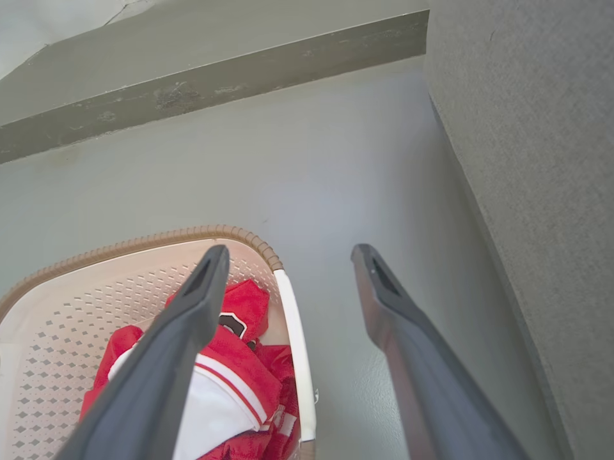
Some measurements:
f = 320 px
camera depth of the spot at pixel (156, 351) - 7 centimeters
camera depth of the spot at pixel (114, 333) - 33 centimeters
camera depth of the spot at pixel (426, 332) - 8 centimeters
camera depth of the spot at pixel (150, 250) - 27 centimeters
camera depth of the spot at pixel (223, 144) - 53 centimeters
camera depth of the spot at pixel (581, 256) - 17 centimeters
